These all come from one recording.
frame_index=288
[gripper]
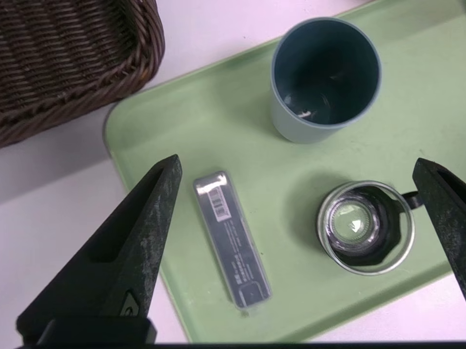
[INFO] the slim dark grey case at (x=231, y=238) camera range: 278 millimetres
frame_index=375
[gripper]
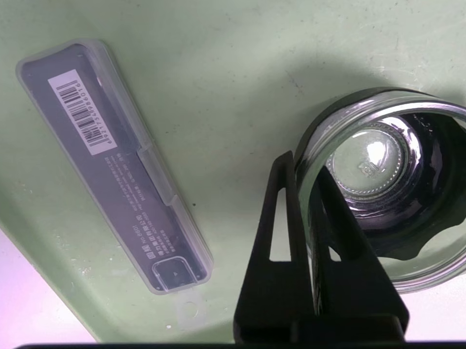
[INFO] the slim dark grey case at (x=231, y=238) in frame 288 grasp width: 33 millimetres
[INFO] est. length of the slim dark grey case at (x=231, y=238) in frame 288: 122 millimetres
